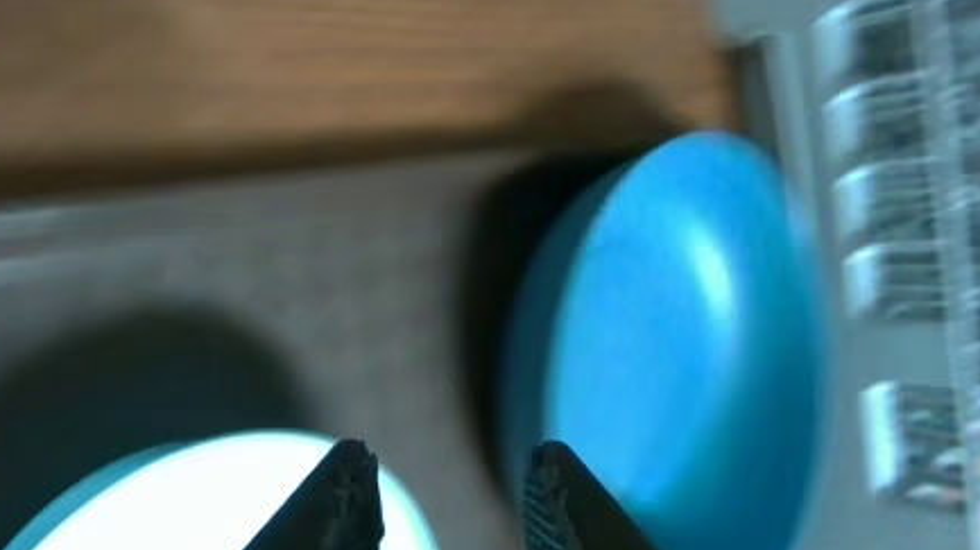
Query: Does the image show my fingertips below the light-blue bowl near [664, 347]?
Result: Yes.
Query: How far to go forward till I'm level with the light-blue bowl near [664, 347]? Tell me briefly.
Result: 8.6 inches forward.
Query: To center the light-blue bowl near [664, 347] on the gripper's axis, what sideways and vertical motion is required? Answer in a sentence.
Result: It's 4.1 inches right and 5.4 inches down in the gripper's frame.
